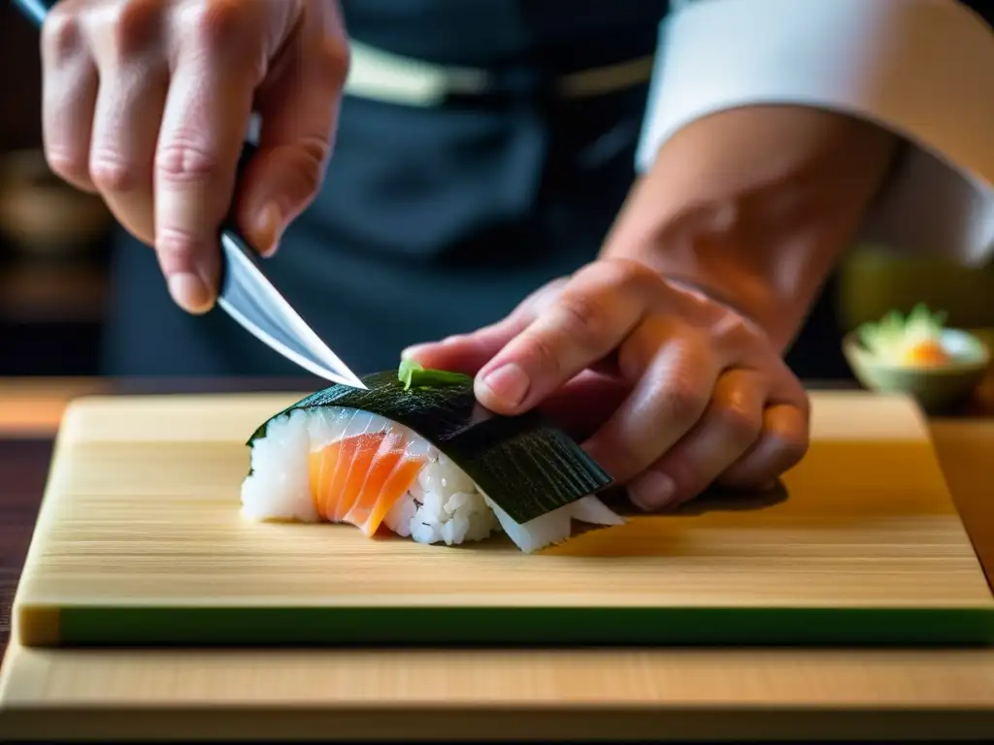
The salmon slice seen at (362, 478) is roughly 21 millimetres across.
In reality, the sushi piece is 38 millimetres wide.
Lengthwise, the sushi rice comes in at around 86 millimetres.
